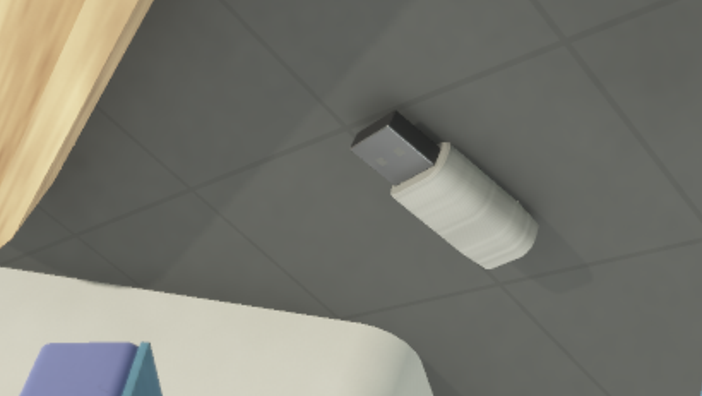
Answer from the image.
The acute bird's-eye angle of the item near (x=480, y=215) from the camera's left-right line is 38°.
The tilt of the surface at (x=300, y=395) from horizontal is 90°.
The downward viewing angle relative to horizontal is 35°.
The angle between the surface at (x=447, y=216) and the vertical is 90°.
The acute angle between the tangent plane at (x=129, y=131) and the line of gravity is 90°.
